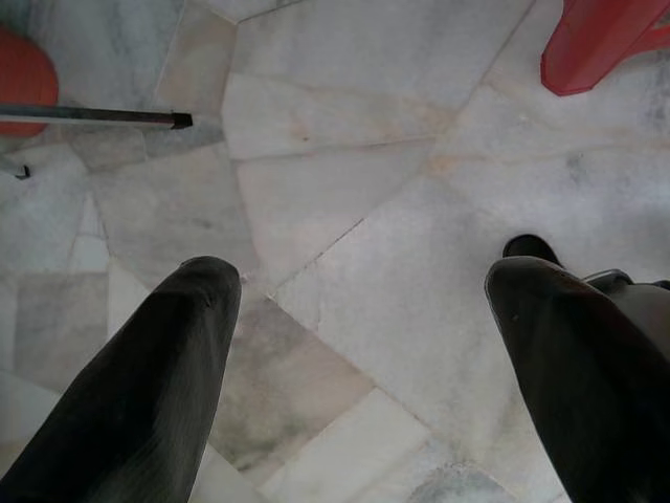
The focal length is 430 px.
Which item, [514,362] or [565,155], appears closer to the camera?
[514,362]

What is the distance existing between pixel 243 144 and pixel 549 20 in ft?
1.614

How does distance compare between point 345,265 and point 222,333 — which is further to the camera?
point 345,265

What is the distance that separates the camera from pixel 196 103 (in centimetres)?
73.2

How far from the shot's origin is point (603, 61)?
1.567 feet

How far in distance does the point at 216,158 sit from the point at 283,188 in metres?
0.137

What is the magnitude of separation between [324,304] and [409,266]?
0.506 feet

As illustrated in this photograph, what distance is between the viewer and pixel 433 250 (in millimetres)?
636

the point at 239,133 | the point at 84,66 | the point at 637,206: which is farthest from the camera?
the point at 84,66

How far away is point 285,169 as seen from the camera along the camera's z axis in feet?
2.275

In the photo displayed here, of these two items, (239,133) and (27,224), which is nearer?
(239,133)

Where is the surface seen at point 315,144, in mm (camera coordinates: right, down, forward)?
(-35, -170, 676)

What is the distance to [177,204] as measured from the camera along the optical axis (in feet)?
2.495

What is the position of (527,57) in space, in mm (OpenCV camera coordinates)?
(266, -269, 582)

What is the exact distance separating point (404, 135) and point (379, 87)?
0.277 ft

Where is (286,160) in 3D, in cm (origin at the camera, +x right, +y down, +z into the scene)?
(-8.5, -14.6, 69.2)

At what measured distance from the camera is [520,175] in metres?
0.597

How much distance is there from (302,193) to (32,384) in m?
0.763

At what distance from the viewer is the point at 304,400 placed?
0.710 m

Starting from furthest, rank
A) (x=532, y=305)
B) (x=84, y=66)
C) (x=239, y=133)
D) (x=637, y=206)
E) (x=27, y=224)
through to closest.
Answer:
(x=27, y=224), (x=84, y=66), (x=239, y=133), (x=637, y=206), (x=532, y=305)

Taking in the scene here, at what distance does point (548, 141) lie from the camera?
585mm

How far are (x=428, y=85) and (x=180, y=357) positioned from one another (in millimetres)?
635

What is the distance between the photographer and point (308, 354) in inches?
27.65
